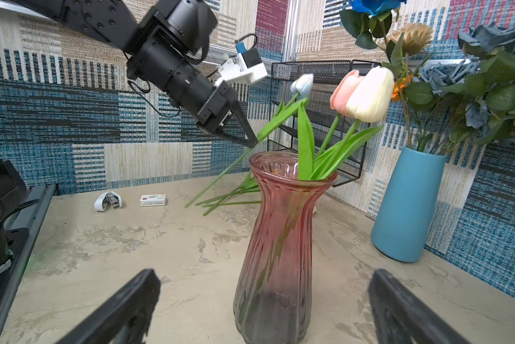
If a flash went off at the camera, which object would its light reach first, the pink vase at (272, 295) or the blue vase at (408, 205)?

The pink vase

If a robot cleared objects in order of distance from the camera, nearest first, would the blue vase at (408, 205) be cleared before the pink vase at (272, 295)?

No

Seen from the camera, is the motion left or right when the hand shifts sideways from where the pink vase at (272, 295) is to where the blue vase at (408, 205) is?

Right

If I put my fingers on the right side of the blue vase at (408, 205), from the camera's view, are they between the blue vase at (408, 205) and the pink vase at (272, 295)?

No

